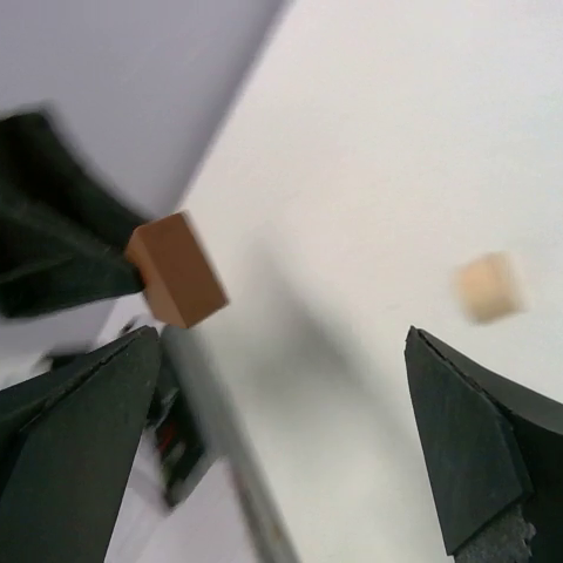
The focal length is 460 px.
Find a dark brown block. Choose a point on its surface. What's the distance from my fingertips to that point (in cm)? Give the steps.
Where the fingertips would meet: pixel (282, 339), depth ≈ 14.9 cm
Dark brown block: pixel (185, 293), depth ≈ 21.6 cm
Ahead = object depth − fingertip depth = 21.6 − 14.9 = 6.7 cm
Right of the fingertips ≈ -4.8 cm
Down from the fingertips ≈ -1.4 cm
Total distance = √(ahead² + right² + down²) = √(6.7² + (-4.8)² + (-1.4)²) = 8.4 cm
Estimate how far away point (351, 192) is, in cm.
43.5
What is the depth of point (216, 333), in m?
0.555
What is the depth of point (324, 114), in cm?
50.0
